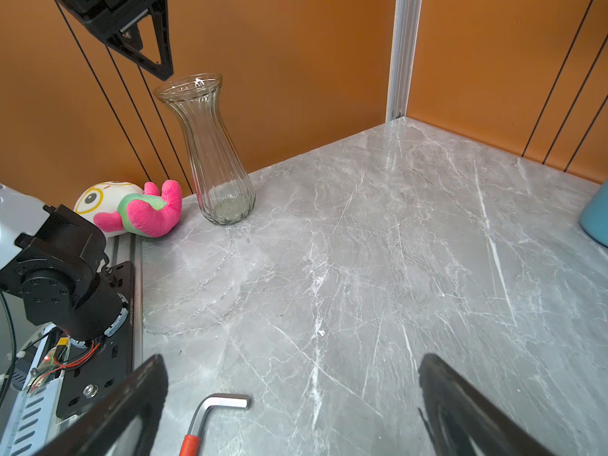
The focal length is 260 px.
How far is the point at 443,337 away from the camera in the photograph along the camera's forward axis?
0.28 meters

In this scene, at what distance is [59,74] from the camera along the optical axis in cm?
40.3

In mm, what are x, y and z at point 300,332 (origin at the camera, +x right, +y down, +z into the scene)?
(-5, 114, 302)

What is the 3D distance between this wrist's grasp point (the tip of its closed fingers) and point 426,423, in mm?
209

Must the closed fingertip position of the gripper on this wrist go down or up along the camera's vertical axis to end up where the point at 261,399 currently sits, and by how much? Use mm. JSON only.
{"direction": "down", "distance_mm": 111}

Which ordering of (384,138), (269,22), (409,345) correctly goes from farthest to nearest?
(384,138)
(269,22)
(409,345)

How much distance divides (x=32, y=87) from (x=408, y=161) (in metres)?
0.69

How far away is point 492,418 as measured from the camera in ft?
0.22

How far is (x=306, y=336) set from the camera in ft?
0.98

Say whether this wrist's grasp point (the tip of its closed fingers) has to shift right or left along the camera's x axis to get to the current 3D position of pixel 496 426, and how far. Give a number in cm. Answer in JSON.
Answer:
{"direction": "right", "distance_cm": 5.2}

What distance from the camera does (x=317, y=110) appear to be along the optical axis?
0.67 meters

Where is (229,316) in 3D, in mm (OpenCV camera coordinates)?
(-96, 105, 326)

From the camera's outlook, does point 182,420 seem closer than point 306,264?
Yes

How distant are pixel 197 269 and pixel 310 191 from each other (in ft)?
0.81

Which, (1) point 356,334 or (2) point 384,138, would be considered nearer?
(1) point 356,334

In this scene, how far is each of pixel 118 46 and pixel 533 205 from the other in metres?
0.56

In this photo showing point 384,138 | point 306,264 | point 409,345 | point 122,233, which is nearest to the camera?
point 409,345

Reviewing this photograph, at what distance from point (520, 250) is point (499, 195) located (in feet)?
0.40

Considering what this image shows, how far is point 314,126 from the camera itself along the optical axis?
68.7cm

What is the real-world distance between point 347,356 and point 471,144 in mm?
523

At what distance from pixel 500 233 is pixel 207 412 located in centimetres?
42.8

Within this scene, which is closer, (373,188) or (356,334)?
(356,334)

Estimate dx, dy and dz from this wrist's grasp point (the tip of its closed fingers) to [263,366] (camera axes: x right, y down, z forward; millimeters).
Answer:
(-38, 92, 183)

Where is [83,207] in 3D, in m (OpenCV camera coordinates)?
(-0.378, -0.033, 0.419)

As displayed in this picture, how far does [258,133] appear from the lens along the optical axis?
623 mm

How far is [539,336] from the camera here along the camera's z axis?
0.28 meters

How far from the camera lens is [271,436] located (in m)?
0.23
